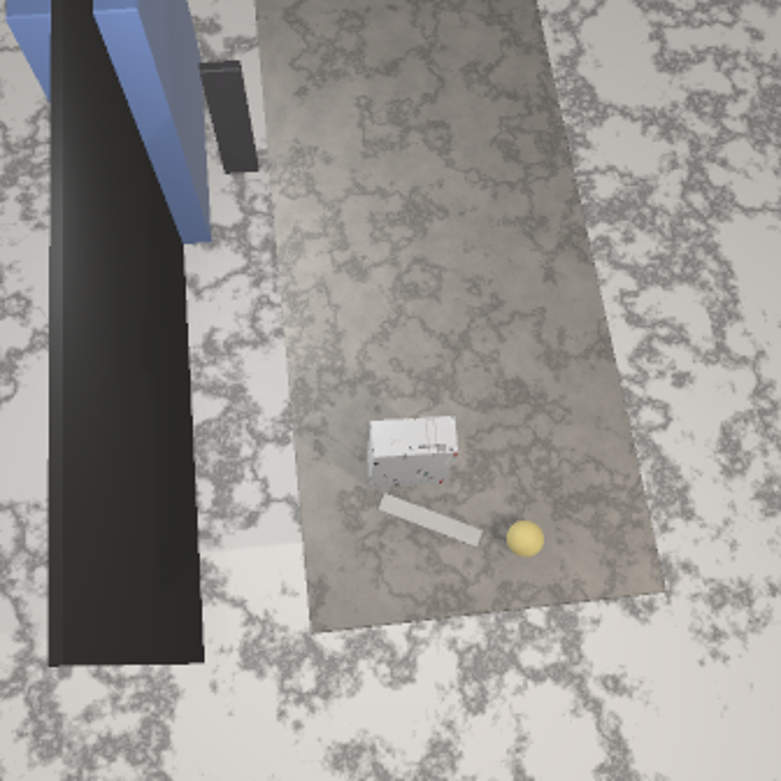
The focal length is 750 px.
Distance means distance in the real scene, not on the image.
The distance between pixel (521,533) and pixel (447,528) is 11.9 cm.
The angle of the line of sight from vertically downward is 21 deg.
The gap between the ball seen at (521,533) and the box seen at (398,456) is 12.8 cm.
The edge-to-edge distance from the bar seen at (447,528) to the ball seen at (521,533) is 4.0 cm.
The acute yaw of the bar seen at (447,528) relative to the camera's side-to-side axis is 20 deg.
